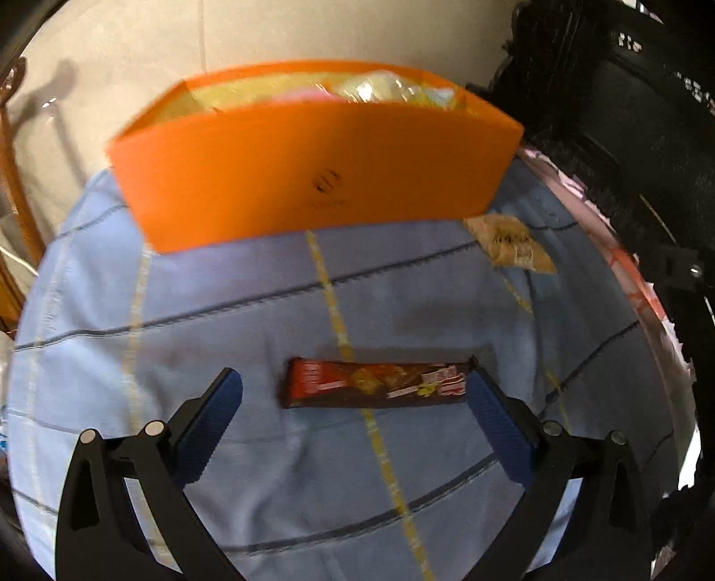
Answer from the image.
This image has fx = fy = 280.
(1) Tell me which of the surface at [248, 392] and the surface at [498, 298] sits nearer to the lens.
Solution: The surface at [248, 392]
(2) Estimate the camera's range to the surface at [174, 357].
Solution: 154 mm
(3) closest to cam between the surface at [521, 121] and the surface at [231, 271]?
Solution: The surface at [231, 271]
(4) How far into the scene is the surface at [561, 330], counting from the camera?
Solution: 194 mm
